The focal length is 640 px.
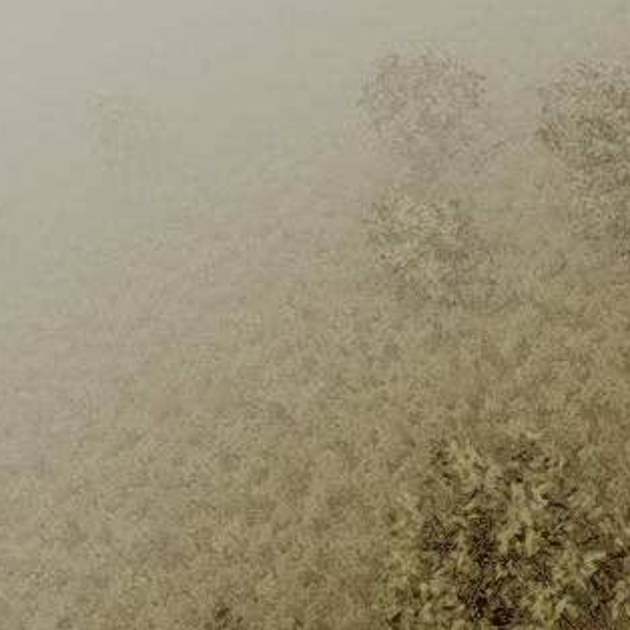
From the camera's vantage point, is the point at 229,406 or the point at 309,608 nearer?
the point at 309,608

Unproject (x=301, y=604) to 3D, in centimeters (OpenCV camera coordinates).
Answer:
(-6, 379, 912)

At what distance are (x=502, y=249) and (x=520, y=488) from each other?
7363mm

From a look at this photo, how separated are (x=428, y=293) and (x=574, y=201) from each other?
335cm

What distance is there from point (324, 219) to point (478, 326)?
20.1 feet

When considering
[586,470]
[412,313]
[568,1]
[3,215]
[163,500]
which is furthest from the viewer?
[3,215]

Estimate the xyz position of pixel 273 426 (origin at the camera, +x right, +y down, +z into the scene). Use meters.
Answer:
(-0.60, 1.91, 11.95)

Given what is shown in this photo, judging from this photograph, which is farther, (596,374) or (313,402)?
(313,402)

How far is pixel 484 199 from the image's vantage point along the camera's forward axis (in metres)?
13.7

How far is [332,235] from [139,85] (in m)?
23.3

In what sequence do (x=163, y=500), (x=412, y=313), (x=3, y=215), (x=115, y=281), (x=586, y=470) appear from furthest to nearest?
1. (x=3, y=215)
2. (x=115, y=281)
3. (x=412, y=313)
4. (x=163, y=500)
5. (x=586, y=470)

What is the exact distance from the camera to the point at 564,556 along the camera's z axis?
5998 mm

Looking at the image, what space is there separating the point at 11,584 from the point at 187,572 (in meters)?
3.48

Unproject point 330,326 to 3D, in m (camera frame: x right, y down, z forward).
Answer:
(0.38, 0.17, 12.67)

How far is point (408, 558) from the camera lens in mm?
6219

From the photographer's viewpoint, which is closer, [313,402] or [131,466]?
[313,402]

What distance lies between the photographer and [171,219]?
2095 centimetres

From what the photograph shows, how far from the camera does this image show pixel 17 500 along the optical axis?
45.6ft
